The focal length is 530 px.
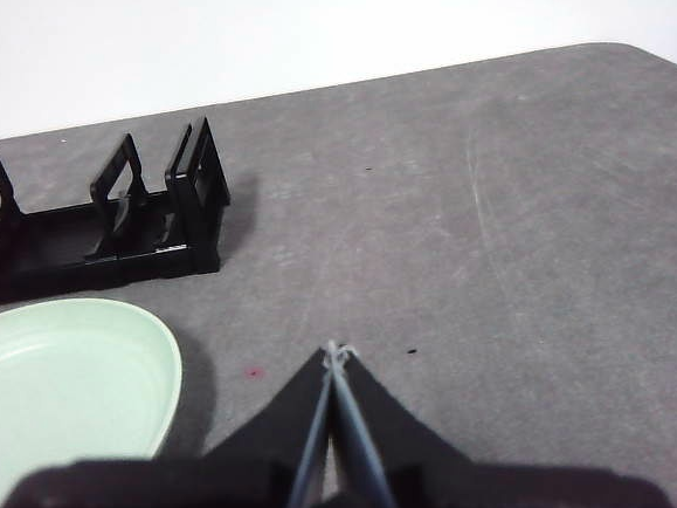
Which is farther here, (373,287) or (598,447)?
(373,287)

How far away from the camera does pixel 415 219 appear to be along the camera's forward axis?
1.328 feet

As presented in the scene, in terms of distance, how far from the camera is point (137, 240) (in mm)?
416

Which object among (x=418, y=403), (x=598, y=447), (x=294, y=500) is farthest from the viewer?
(x=418, y=403)

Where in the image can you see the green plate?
(54, 388)

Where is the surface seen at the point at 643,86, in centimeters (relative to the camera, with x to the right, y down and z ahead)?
(32.5, -17.9, 56.6)

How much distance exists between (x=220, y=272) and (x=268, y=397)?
13.2cm

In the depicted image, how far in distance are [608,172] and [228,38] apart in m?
0.494

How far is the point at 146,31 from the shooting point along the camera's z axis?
0.677 meters

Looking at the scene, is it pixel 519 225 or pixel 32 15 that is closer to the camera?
pixel 519 225

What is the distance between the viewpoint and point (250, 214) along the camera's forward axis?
44.9 cm

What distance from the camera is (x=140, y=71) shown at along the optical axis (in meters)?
0.704

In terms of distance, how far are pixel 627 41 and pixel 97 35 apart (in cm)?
69.3

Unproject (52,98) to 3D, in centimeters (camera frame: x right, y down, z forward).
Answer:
(-38.5, -20.8, 71.3)

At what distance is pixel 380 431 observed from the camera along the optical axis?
0.288ft

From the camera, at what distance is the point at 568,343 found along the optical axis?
27.8 centimetres

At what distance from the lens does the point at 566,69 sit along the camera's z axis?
650 mm

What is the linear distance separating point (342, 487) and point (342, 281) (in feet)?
0.793
